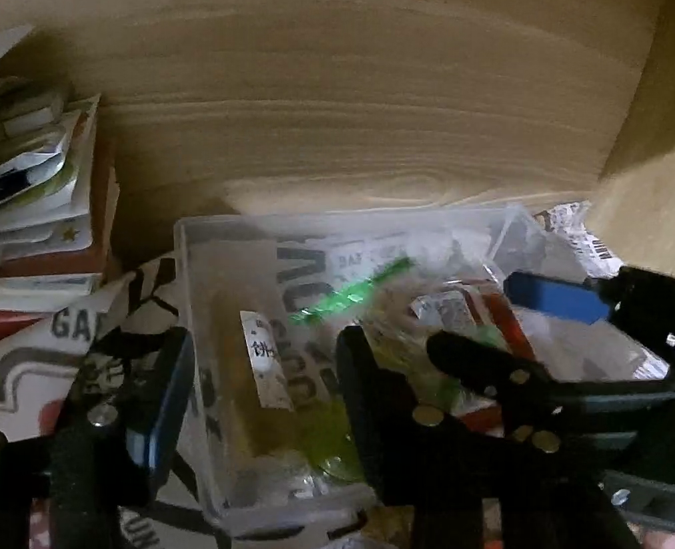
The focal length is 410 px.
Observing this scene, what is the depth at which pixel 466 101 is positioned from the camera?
0.280 m

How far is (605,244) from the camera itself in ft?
1.408

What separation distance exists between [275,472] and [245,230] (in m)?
0.145

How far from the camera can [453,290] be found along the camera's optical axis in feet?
0.912

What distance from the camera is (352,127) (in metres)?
0.263

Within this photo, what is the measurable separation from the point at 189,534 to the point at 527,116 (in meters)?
0.383

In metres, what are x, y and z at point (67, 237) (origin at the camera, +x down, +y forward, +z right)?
(-0.013, 0.134, -0.105)

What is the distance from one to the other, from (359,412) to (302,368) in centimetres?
15.3

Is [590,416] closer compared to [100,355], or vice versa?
[590,416]

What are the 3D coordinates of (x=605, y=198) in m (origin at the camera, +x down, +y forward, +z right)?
(-0.081, 0.419, 0.334)

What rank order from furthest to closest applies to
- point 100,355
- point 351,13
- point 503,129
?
point 503,129
point 351,13
point 100,355

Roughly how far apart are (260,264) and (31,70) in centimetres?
19.7

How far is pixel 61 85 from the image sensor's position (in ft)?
0.522

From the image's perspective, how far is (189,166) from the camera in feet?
0.781

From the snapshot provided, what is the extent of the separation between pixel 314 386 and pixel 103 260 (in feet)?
0.461

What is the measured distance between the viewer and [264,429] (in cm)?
17.4

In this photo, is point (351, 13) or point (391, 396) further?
point (351, 13)

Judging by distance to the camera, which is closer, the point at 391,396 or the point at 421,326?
the point at 391,396

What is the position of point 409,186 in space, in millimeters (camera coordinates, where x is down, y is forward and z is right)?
(-69, 322, 59)

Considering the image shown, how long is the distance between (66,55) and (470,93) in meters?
0.272

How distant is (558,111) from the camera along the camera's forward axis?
0.322m

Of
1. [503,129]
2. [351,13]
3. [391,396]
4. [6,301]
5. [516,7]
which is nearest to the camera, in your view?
[391,396]

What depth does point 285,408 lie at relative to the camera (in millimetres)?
185
